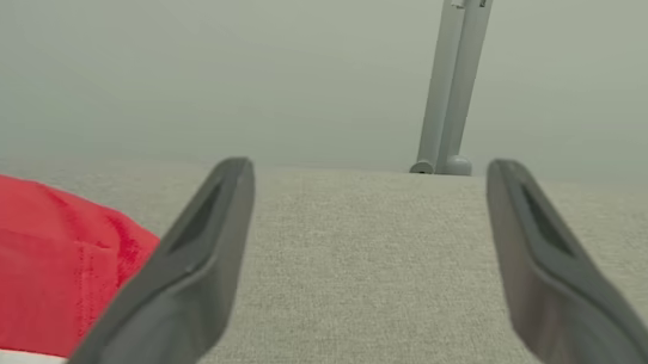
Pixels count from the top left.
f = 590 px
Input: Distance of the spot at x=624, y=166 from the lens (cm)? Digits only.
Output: 90.3
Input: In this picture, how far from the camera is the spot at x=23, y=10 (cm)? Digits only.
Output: 71.6
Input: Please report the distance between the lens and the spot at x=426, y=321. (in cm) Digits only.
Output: 34.4
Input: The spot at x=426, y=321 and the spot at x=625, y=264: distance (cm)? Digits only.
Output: 17.3
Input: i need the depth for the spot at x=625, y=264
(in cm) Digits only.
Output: 41.3
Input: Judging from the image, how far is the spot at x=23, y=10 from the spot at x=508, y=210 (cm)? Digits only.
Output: 76.8
